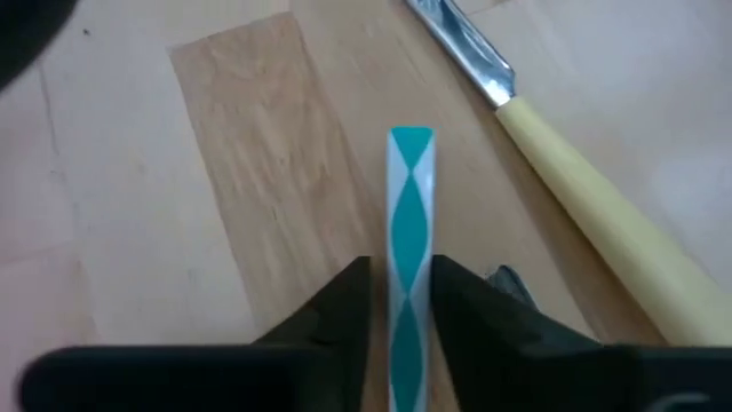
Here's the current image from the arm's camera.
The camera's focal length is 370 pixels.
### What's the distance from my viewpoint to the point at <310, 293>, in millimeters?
The point at <310, 293> sits about 109mm away.

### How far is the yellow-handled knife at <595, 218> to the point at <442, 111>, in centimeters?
I get 5.8cm.

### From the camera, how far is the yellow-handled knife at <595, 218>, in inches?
It's roughly 4.2in from the lens.

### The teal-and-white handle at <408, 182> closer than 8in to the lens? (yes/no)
Yes.

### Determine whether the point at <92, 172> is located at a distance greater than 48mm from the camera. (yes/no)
Yes.

